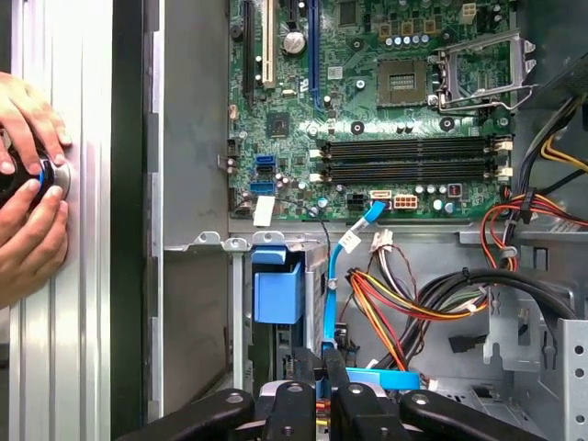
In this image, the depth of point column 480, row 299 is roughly 0.269 meters.
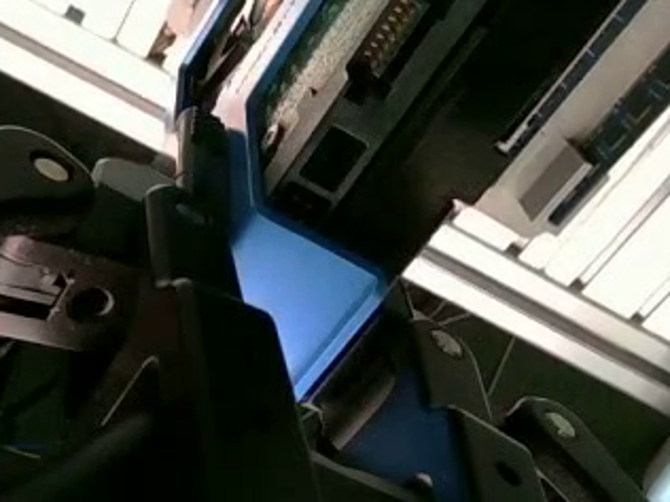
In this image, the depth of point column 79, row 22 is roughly 0.363 meters.
